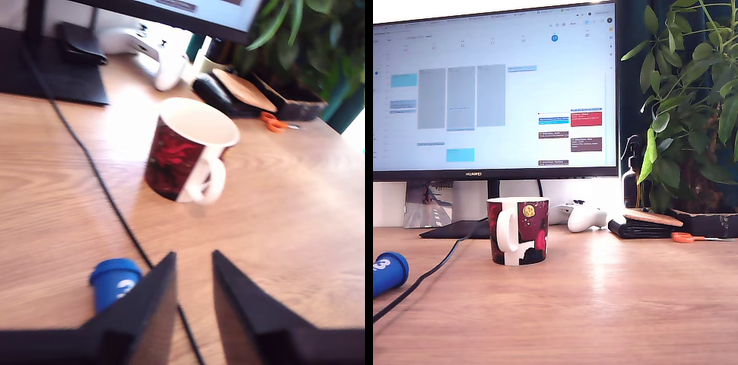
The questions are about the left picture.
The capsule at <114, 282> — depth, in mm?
226 mm

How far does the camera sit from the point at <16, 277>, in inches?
9.5 in

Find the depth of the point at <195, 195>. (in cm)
33.7 cm

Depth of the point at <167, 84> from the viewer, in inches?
21.3 in

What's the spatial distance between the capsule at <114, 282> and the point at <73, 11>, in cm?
47.4 cm

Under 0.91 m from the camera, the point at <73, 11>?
Yes

